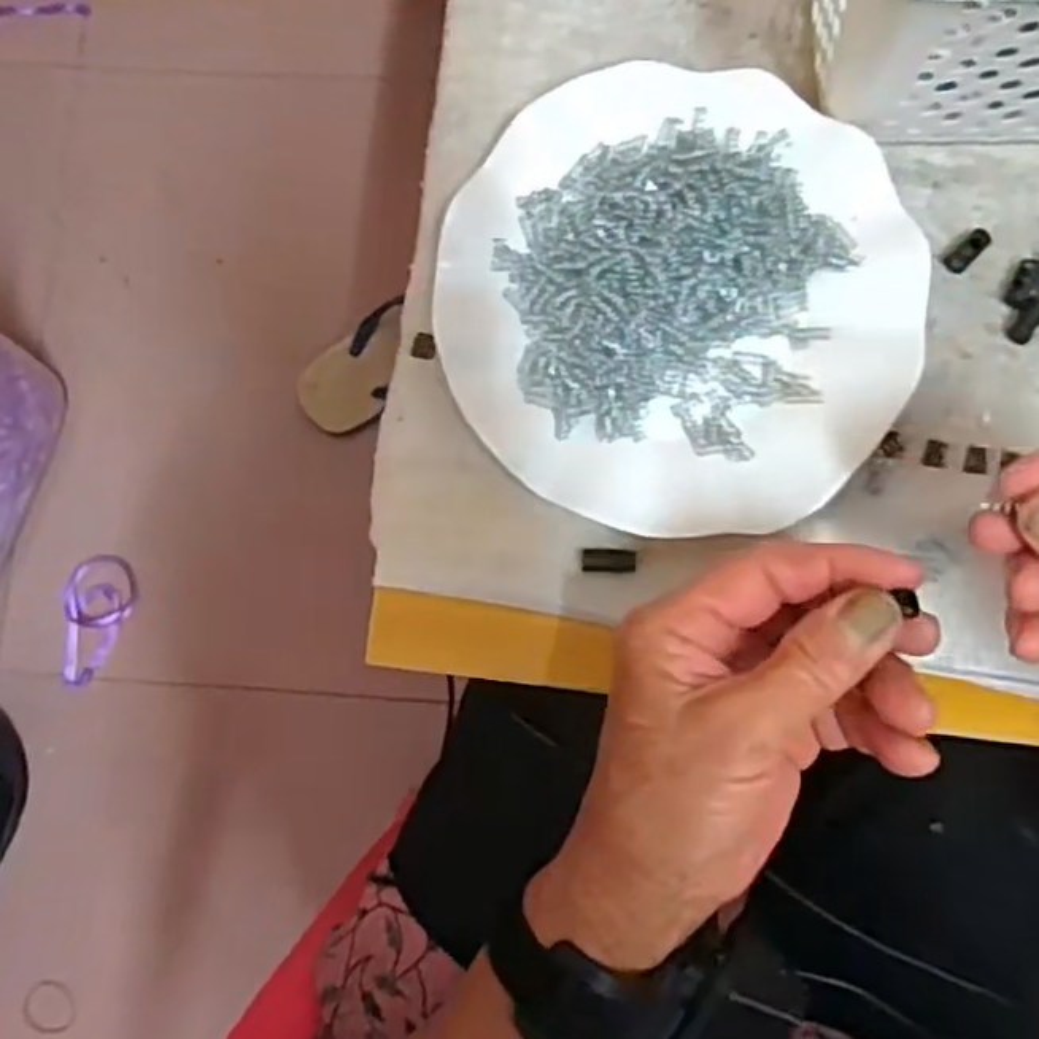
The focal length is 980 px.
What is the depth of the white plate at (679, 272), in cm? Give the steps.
Edge pixels: (430, 305), (928, 305)
True span ≈ 19.5 cm
Span in the image = 928 − 430 = 498 px
Distance = focal length × true span ÷ span in the image = 980 × 19.5 ÷ 498 = 38.4 cm
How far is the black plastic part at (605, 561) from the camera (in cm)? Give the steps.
Edge pixels: (580, 559), (637, 562)
True span ≈ 2.2 cm
Span in the image = √((637 − 580)² + (562 − 559)²) = 57 px
Distance = focal length × true span ÷ span in the image = 980 × 2.2 ÷ 57 = 37.8 cm
